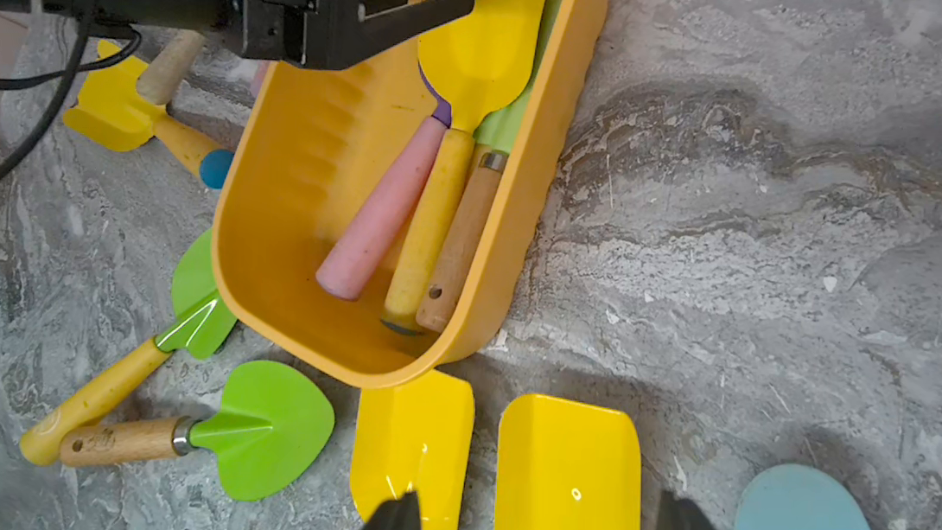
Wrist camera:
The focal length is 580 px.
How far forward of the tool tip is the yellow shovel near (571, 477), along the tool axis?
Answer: around 119 millimetres
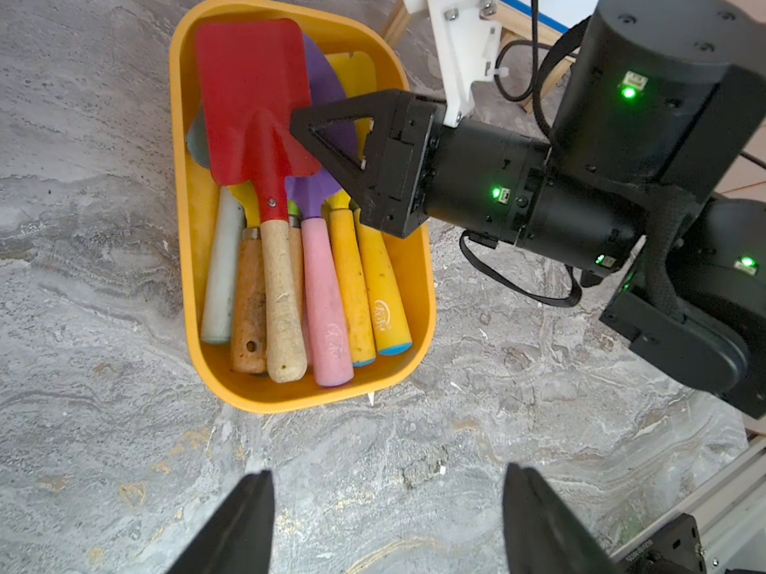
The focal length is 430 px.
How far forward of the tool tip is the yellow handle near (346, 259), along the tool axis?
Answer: around 197 millimetres
